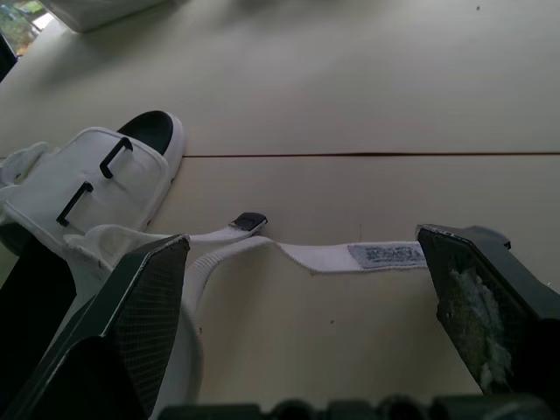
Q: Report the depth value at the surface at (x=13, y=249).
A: 268 millimetres
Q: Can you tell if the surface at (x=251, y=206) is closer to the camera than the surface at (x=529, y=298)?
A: nope
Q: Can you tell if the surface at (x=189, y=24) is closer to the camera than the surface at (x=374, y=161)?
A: nope
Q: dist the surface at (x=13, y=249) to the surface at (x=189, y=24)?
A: 311 millimetres
